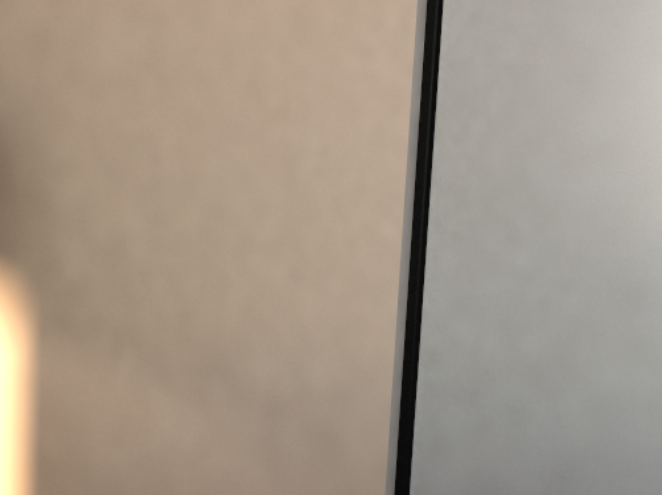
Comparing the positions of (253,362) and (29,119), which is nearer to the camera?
(253,362)

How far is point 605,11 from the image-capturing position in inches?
82.9

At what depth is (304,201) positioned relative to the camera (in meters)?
2.41

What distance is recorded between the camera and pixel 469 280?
7.51 ft

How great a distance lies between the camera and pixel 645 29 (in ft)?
6.80

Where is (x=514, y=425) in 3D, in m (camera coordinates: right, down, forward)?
(0.36, 0.35, 2.26)

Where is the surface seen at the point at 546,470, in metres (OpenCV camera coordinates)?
(0.42, 0.43, 2.24)

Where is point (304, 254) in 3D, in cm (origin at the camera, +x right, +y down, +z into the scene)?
(-5, 1, 242)

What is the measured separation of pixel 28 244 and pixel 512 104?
1255mm

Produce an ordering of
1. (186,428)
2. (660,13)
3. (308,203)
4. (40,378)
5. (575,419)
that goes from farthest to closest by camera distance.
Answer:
(40,378), (186,428), (308,203), (575,419), (660,13)

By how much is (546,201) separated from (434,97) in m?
0.31

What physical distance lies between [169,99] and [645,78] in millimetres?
1035

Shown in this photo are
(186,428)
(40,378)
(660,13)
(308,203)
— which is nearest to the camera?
(660,13)

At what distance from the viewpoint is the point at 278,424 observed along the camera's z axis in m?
2.49

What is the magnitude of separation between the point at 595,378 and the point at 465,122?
0.55 meters

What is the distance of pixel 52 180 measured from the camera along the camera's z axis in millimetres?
2755

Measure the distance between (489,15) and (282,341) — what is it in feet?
2.62

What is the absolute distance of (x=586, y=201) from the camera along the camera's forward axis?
215 centimetres

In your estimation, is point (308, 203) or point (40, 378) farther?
point (40, 378)

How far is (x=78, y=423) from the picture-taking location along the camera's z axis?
2780mm

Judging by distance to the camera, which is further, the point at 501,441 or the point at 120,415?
the point at 120,415

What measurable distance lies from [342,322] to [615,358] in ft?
1.83

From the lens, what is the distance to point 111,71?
104 inches
